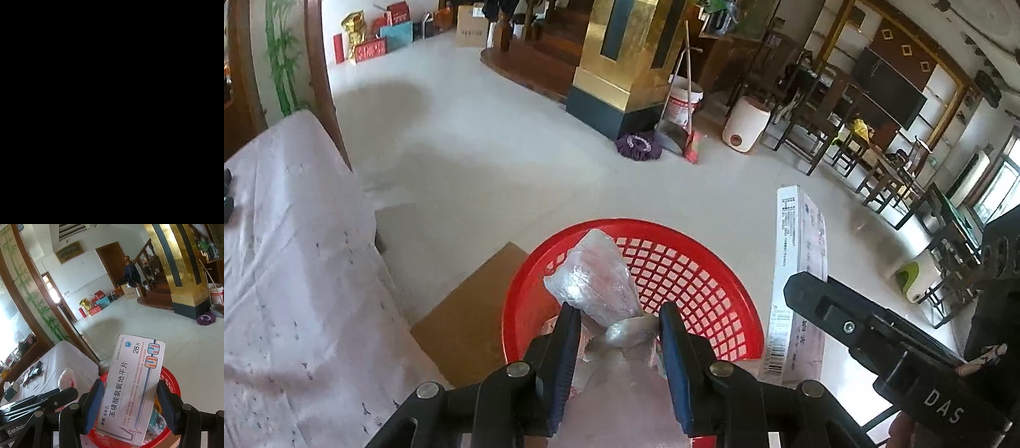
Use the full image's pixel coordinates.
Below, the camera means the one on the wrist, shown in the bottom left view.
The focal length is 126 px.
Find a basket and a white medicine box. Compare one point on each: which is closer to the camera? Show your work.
Basket: at (170, 378), depth ≈ 22.6 cm
White medicine box: at (132, 384), depth ≈ 11.0 cm
Compare the depths: 11.0 < 22.6
Closer to the camera: white medicine box
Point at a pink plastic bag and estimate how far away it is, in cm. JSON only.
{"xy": [66, 378], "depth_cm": 17.6}
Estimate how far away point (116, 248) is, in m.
3.632
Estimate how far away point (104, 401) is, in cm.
11.0
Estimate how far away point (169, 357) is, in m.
1.321
